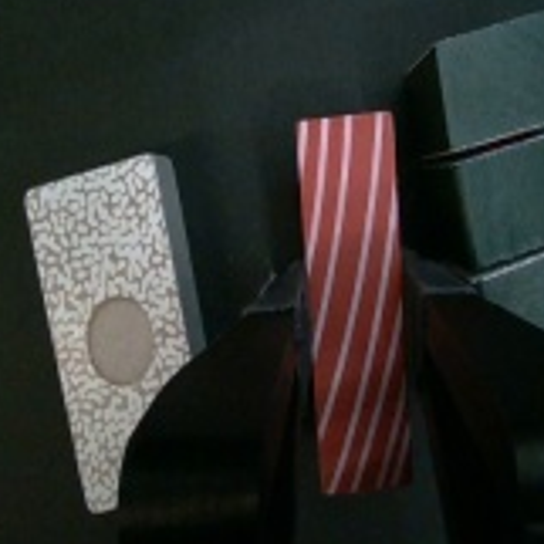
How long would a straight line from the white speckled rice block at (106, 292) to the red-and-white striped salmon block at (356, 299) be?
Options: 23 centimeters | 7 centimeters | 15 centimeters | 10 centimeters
7 centimeters
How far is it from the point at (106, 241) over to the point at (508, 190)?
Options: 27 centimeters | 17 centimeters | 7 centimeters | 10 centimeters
10 centimeters
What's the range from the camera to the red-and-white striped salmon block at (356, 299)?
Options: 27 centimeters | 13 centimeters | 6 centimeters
13 centimeters
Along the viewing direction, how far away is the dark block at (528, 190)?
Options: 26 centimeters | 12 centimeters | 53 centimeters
12 centimeters
